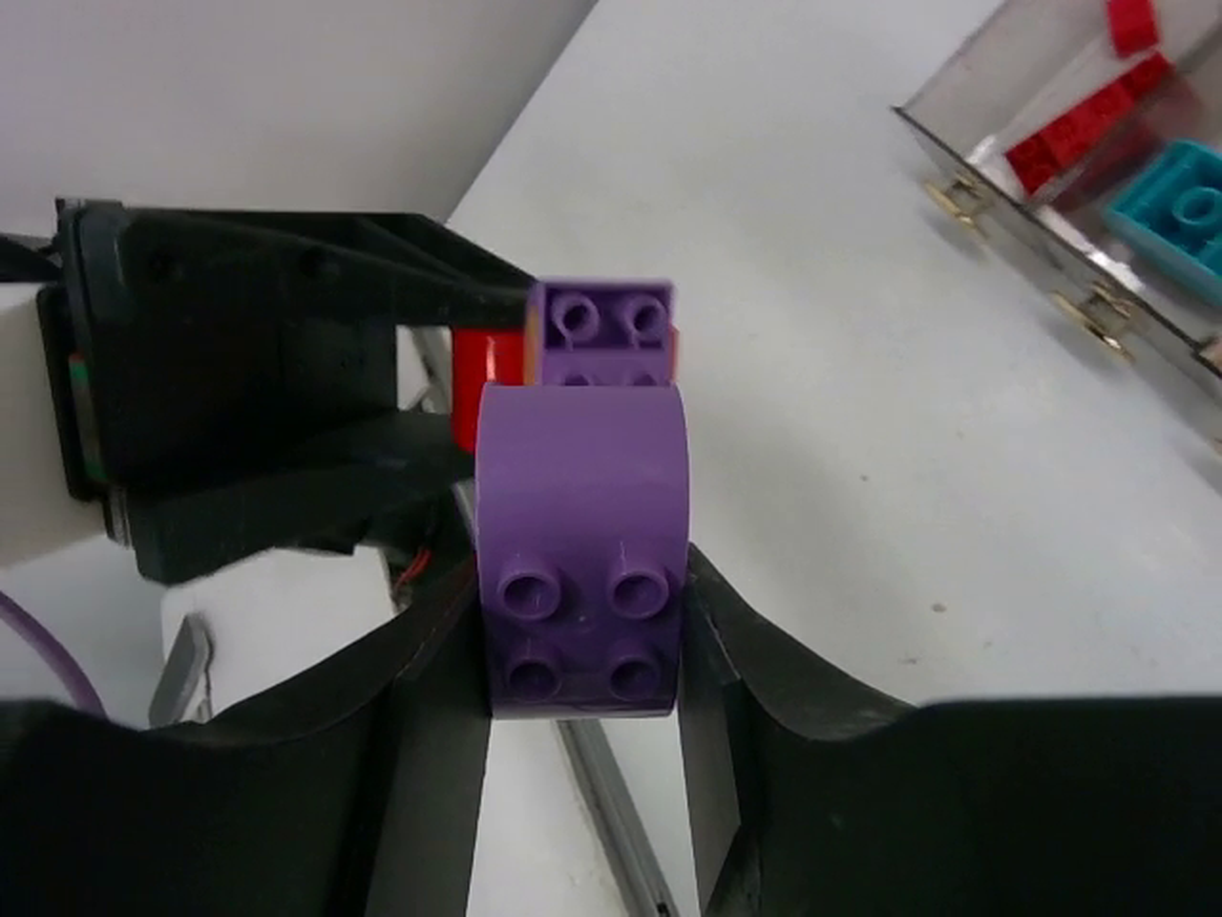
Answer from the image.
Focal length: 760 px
- If you set aside whichever of the red lego at pixel (1131, 37) and the purple brick at pixel (579, 467) is farther from the camera, is the purple brick at pixel (579, 467) what remains?
= yes
- If one person said the red lego at pixel (1131, 37) is left of the purple brick at pixel (579, 467) and another said the purple brick at pixel (579, 467) is left of the red lego at pixel (1131, 37), which claim would be wrong, the first claim or the second claim?
= the first claim
- If a tool sweeps the purple brick at pixel (579, 467) rightward in the camera image, does the purple brick at pixel (579, 467) get closer to the red lego at pixel (1131, 37)?
= yes
